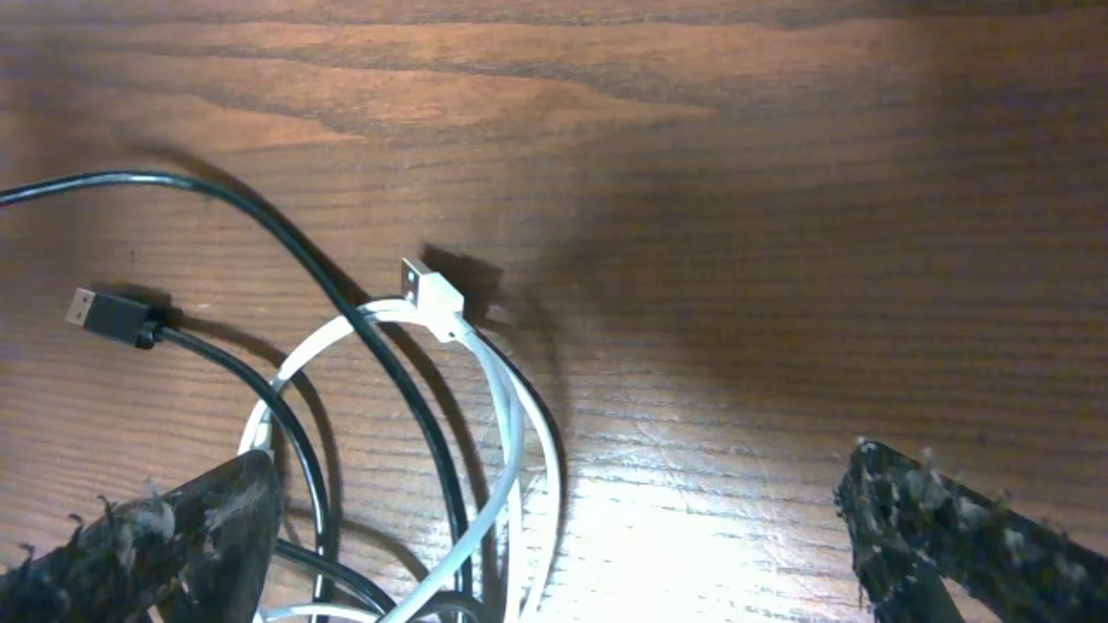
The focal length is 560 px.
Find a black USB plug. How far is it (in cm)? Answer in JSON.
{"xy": [122, 319], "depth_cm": 18.6}
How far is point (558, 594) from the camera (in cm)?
14.8
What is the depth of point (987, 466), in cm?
12.0
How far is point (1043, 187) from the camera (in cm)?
11.9
